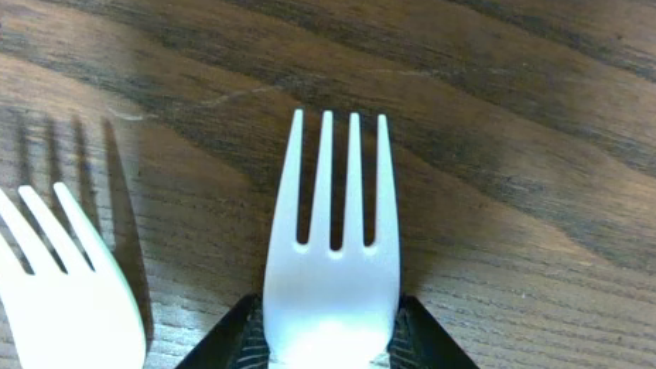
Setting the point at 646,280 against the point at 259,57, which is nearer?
the point at 259,57

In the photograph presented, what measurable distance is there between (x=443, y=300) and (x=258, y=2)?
0.233 feet

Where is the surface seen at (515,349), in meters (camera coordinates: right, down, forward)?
(0.042, 0.037, 0.106)

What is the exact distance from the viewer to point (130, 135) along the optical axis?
85 mm

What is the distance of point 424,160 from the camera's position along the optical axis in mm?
89

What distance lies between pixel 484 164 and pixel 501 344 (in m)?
0.043

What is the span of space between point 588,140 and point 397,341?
0.053 metres

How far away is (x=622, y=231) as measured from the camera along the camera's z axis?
9.6 centimetres

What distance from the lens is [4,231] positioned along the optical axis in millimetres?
90

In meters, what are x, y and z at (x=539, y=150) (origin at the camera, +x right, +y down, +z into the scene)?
(0.041, -0.007, 0.089)

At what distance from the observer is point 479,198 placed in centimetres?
9.2

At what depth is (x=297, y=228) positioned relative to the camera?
90mm

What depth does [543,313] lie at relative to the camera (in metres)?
0.103

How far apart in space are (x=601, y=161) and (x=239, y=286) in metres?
0.077

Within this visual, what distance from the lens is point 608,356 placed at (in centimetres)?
10.8

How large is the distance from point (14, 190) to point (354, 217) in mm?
66

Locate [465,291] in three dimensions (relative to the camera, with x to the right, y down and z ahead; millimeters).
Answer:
(29, 23, 100)

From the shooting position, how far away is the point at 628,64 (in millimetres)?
84

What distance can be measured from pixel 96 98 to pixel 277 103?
0.033 meters
